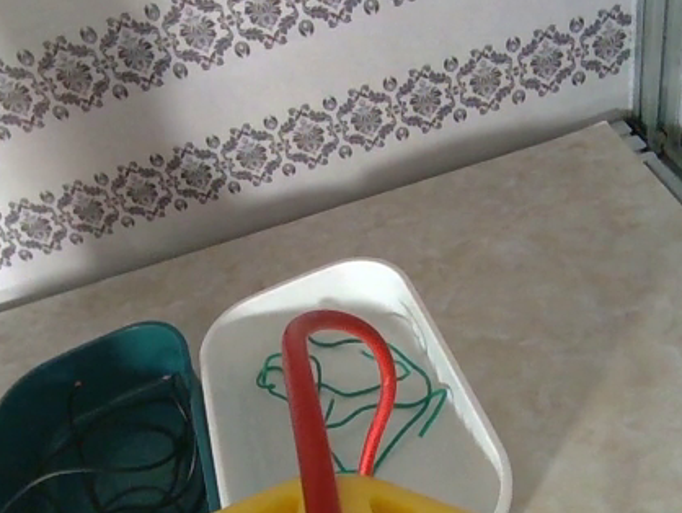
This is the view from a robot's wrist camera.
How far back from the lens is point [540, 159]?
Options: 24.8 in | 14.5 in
24.8 in
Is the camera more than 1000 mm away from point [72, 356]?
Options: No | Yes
No
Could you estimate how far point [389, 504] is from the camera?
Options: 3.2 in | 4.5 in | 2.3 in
3.2 in
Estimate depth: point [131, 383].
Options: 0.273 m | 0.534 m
0.534 m
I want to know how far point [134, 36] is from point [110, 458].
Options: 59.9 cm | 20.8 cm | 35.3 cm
35.3 cm
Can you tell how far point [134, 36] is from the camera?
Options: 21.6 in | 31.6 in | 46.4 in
21.6 in
